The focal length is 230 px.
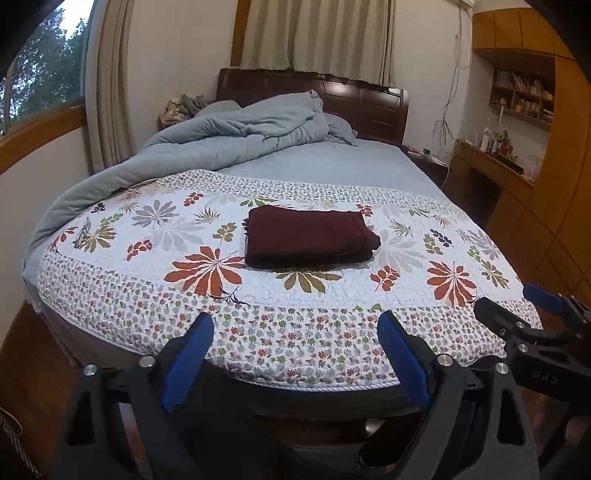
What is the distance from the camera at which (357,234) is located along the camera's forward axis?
22.41 inches

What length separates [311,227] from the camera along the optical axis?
58.4 centimetres

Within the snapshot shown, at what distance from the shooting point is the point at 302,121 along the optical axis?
1.293 meters

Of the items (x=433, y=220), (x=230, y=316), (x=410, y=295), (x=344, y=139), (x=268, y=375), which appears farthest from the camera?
(x=344, y=139)

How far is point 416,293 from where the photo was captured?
47.4cm

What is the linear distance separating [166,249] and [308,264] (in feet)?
1.158

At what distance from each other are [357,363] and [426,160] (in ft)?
6.881

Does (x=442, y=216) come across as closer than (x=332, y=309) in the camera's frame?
No

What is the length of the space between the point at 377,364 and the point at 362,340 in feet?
0.186

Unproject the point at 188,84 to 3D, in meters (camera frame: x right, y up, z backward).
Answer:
(-1.092, 1.694, -1.665)

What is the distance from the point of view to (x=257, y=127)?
1.142m

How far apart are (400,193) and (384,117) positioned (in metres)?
1.373

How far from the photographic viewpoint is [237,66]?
1.598 metres

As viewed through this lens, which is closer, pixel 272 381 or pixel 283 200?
pixel 272 381

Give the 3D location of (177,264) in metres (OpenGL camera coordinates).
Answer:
(-0.268, -0.033, -0.466)

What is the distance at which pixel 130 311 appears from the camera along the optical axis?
358 mm

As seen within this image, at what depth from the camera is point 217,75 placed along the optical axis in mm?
1657

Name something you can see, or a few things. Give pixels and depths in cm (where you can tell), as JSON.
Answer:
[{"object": "floral quilt", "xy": [155, 255], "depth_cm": 47.1}, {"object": "rumpled grey-blue duvet", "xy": [236, 137], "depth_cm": 111.6}, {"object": "wooden desk", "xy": [491, 166]}]
